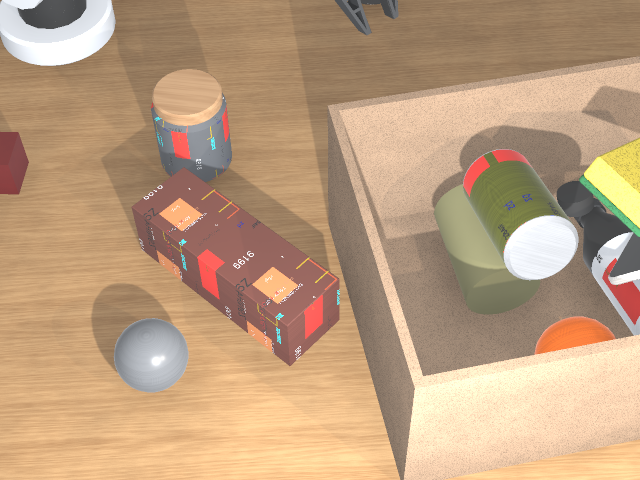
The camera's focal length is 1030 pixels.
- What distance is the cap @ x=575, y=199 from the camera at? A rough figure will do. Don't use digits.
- One hundred centimetres
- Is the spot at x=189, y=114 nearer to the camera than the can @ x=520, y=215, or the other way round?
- The can @ x=520, y=215
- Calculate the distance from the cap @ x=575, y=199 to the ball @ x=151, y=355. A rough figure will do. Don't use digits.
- Forty-three centimetres
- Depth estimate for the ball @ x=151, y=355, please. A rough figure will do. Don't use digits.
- Ninety centimetres
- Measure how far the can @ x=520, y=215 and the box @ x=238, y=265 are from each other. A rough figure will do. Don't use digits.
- Twenty-six centimetres
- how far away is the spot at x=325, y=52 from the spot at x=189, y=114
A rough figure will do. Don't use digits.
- Twenty-seven centimetres
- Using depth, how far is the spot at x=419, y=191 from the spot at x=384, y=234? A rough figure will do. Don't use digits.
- Six centimetres
